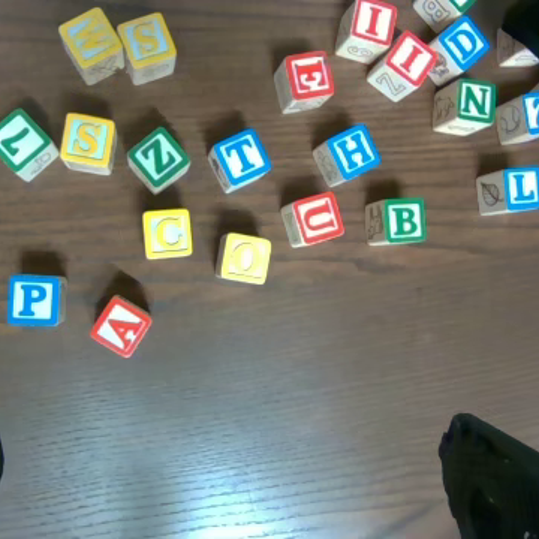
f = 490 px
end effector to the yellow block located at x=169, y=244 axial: 22 centimetres
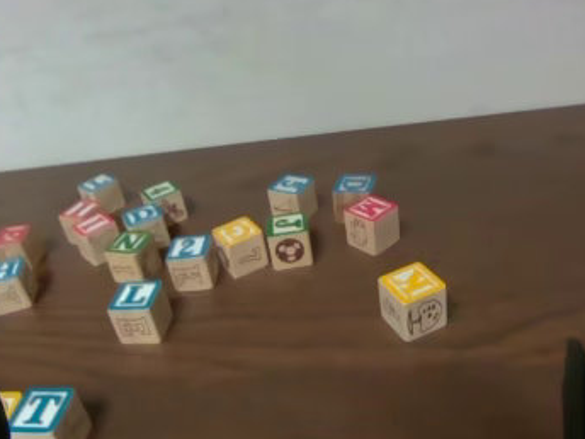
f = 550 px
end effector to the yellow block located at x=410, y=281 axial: 22 centimetres
